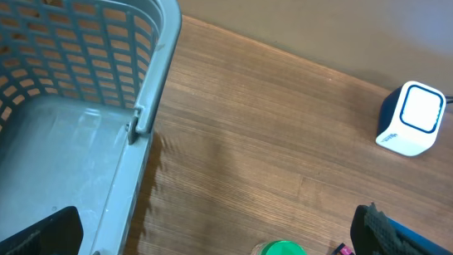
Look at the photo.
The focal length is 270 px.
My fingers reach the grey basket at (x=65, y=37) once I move 19 cm left, 2 cm up and 28 cm forward.
